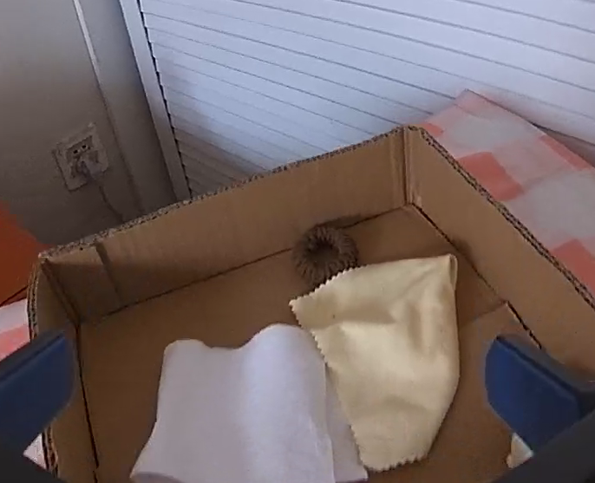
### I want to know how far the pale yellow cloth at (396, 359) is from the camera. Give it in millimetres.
327 millimetres

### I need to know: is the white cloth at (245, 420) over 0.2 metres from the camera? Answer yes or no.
Yes

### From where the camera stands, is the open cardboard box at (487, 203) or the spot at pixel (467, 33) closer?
The open cardboard box at (487, 203)

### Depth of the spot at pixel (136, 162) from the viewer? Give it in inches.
42.3 inches

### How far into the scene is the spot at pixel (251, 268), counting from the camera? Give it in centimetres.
41.5 centimetres

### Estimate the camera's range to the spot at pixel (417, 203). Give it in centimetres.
43.3 centimetres

